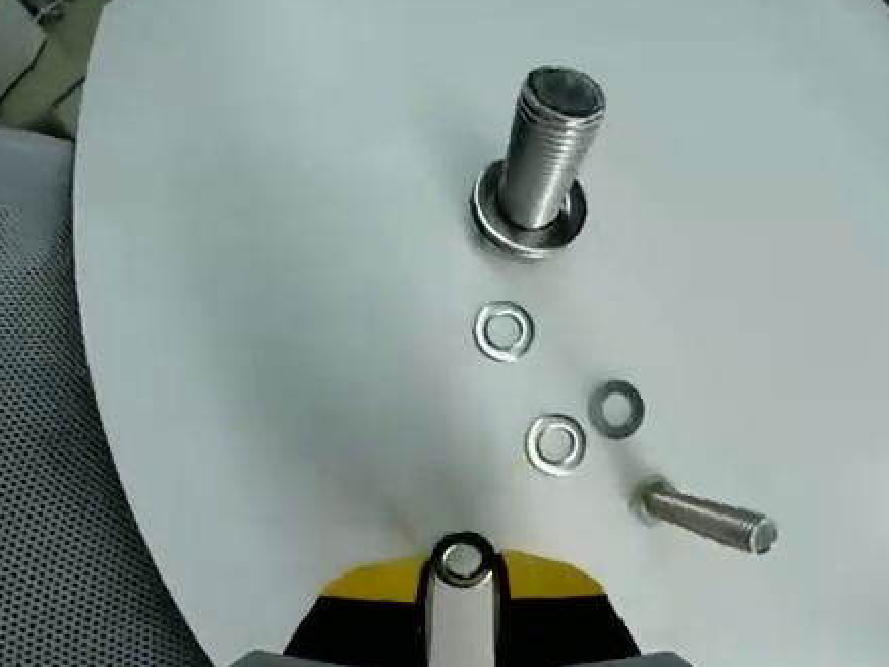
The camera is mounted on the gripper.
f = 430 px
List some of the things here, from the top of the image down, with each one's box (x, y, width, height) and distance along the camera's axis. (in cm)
- silver metal bolt: [498, 67, 108, 163]; 7.7 cm
- silver metal washer: [474, 301, 61, 61]; 14.0 cm
- silver metal washer: [525, 415, 61, 61]; 13.4 cm
- silver metal bolt: [633, 476, 146, 79]; 12.0 cm

